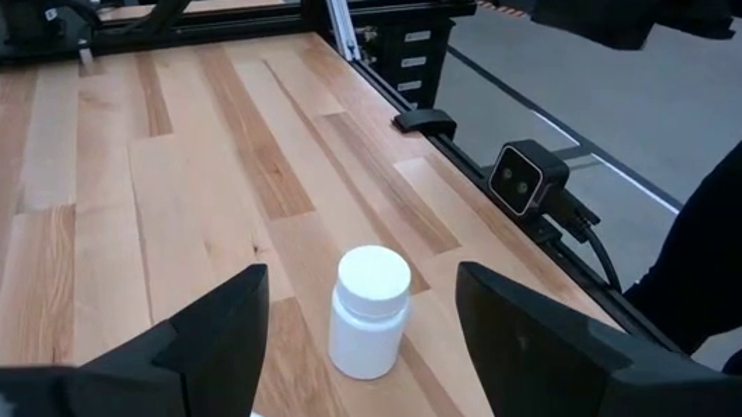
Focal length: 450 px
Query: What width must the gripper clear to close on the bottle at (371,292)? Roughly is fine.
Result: 4 centimeters
